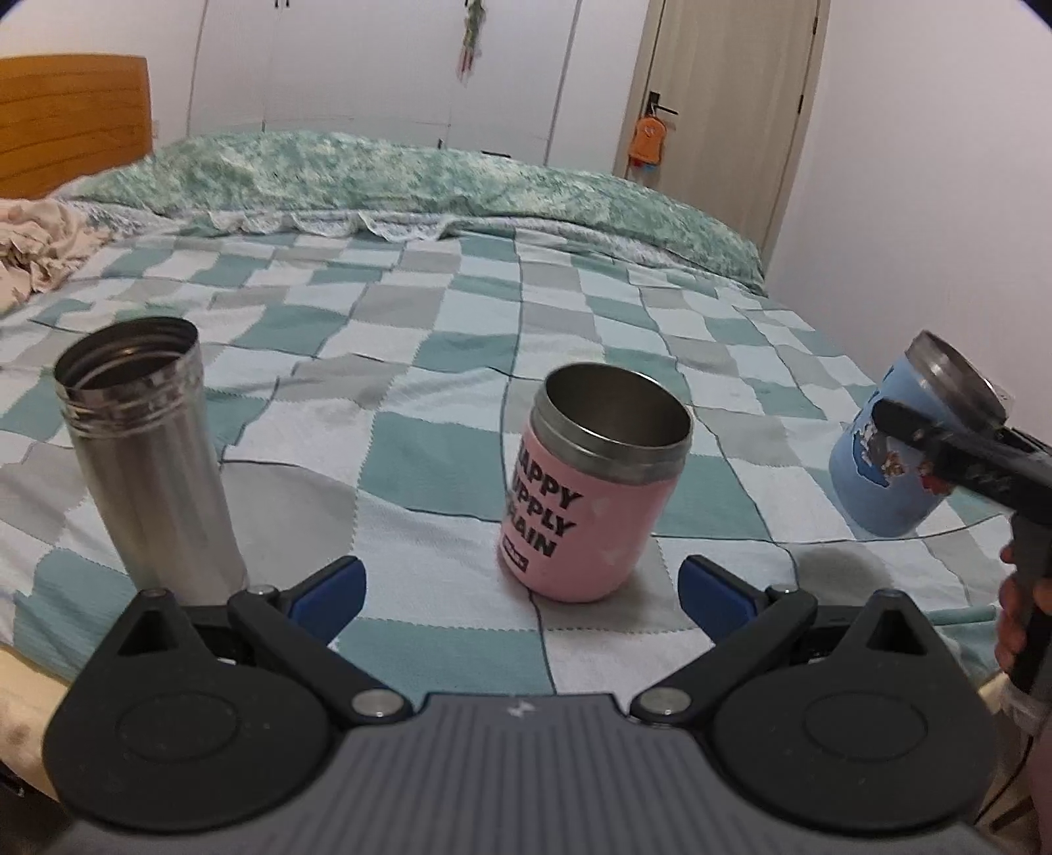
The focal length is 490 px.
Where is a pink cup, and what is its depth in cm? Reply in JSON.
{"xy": [586, 494], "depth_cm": 21.7}
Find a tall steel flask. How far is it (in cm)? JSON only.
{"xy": [148, 454], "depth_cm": 14.0}
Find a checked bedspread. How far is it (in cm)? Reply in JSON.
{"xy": [421, 369], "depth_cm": 45.8}
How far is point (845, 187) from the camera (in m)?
1.66
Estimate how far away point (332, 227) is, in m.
0.82
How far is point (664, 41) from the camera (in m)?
1.60
